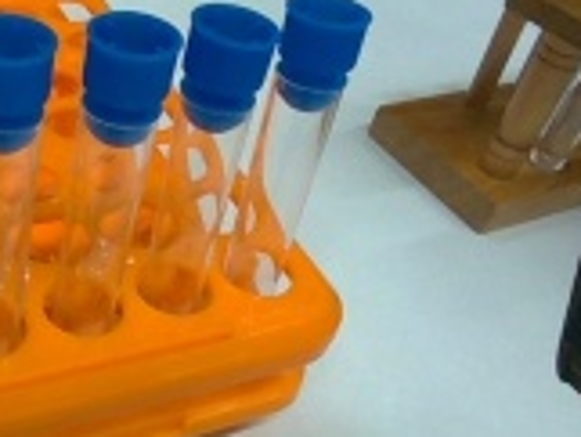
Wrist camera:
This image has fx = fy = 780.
Of the two, point (326,341) and point (507,196), the one nearest the camera is point (326,341).
The distance from the camera to point (463,81) minus the distance to point (337,417) comes out to 186 mm.
Of point (460,435) and point (84,337), the one nearer the lens is point (84,337).
The z-distance from the camera to point (322,236) is 291 mm.
A straight line from point (84,337) to point (460,435) would be 123 mm long.
The segment joining point (326,341) and point (337,417) has a length of 48 mm.
